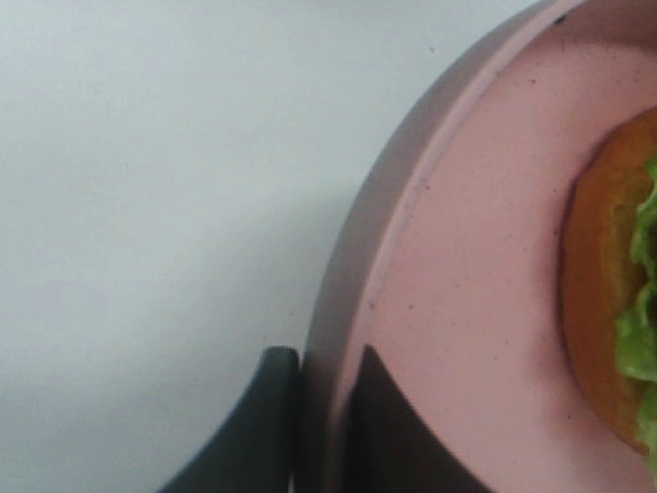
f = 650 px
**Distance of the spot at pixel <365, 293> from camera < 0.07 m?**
no

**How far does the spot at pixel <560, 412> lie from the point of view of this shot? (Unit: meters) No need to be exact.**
0.16 m

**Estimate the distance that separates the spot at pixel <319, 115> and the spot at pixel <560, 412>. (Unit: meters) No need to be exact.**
0.17 m

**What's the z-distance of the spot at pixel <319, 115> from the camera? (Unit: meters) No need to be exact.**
0.29 m

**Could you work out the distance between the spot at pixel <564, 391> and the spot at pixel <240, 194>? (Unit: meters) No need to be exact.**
0.15 m

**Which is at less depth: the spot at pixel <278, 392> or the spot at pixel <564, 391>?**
the spot at pixel <278, 392>

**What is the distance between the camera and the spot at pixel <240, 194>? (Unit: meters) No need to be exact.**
0.27 m

